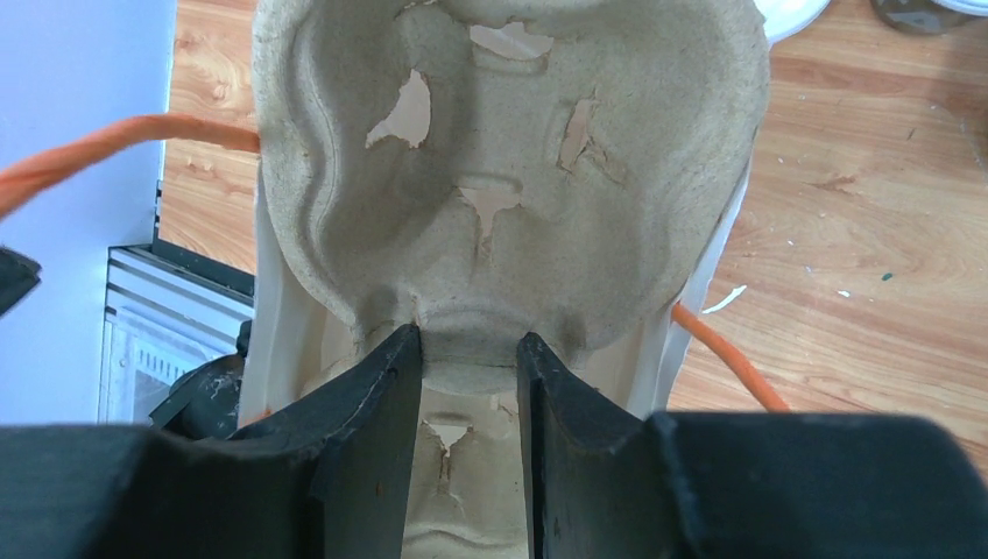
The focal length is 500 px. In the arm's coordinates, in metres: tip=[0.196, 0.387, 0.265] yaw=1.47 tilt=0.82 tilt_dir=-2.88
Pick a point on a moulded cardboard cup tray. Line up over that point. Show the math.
Moulded cardboard cup tray: at (513, 174)
Where the gripper would land: (469, 337)
Offset right in the image ~ 0.013 m
Offset up in the image ~ 0.048 m
Image right, in the arm's axes = (cos(yaw), sin(yaw)) = (cos(1.47), sin(1.47)) = (0.101, 0.995)
Image up, in the arm's axes = (-sin(yaw), cos(yaw)) = (-0.995, 0.101)
Move = offset right * image right + offset up * image up = 0.013 * (0.101, 0.995) + 0.048 * (-0.995, 0.101) = (-0.046, 0.018) m
Target = tip + move = (0.196, 0.387) + (-0.046, 0.018) = (0.150, 0.405) m
Distance to move = sqrt((-0.046)**2 + 0.018**2) = 0.049 m
Already lined up (within 0.02 m)? 0.049 >= 0.02, so no
